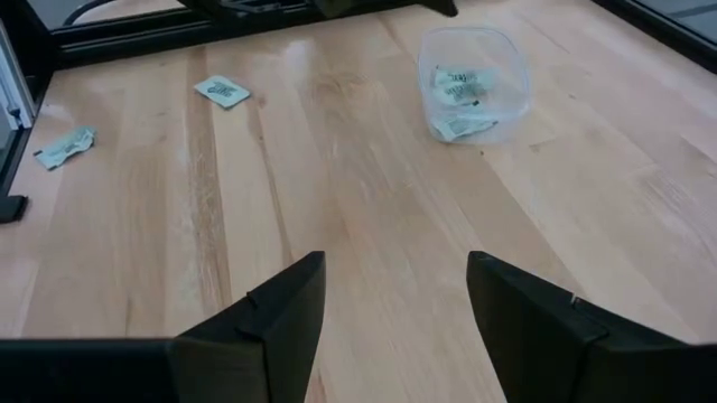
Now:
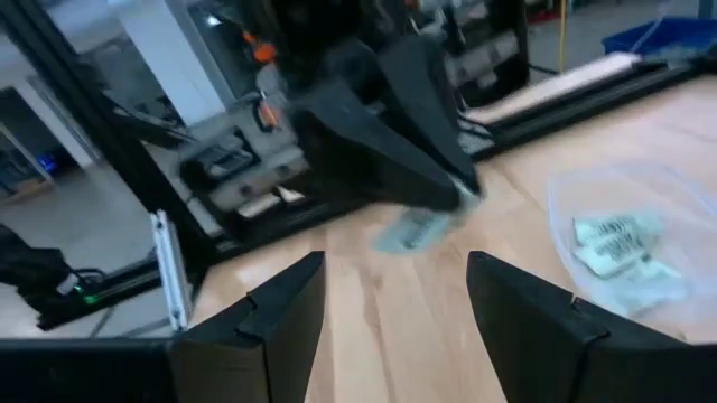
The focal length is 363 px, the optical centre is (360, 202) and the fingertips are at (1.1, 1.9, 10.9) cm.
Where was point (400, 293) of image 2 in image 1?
[283, 115]
